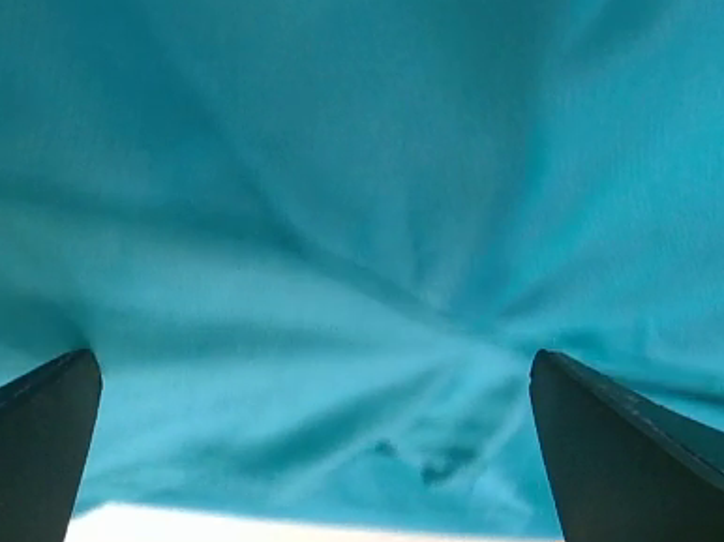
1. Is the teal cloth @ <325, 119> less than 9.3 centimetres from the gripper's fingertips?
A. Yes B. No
A. Yes
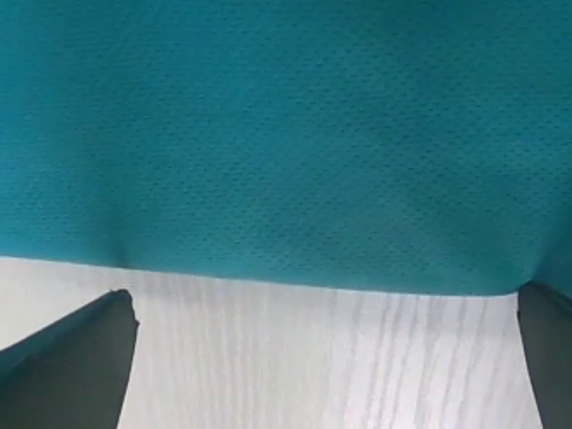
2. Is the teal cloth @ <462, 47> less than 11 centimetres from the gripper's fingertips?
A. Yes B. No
A. Yes
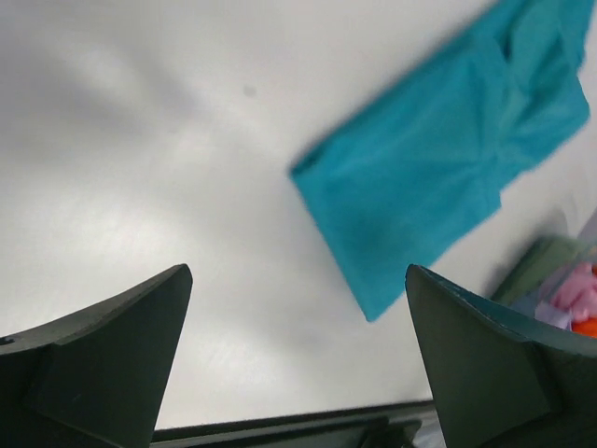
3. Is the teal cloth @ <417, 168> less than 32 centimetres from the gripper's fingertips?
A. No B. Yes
B. Yes
